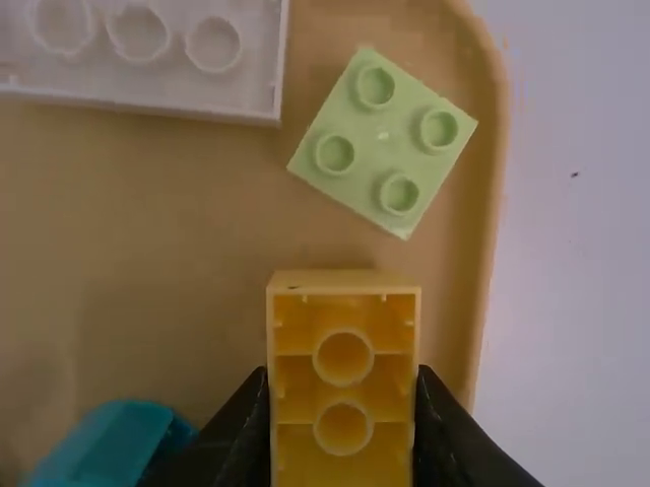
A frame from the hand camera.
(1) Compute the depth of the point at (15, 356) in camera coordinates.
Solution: It's roughly 10.3 centimetres from the lens.
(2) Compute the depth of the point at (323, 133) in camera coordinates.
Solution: It's roughly 8.7 centimetres from the lens.
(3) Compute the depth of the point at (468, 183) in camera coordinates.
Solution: It's roughly 10.7 centimetres from the lens.
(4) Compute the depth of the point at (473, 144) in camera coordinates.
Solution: It's roughly 10.6 centimetres from the lens.
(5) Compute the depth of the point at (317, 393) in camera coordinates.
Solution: It's roughly 8.5 centimetres from the lens.
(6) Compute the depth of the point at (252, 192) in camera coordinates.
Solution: It's roughly 10.4 centimetres from the lens.
